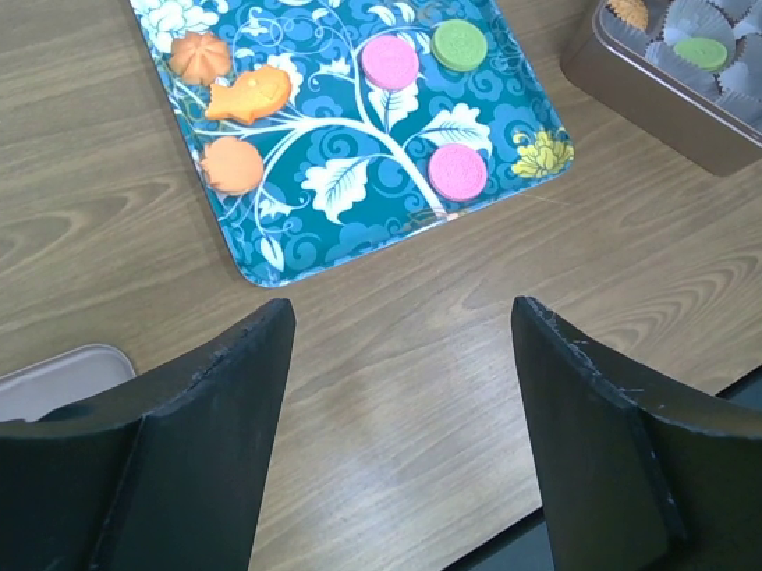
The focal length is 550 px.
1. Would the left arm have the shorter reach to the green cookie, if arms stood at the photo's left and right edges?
no
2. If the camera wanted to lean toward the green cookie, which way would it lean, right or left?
right
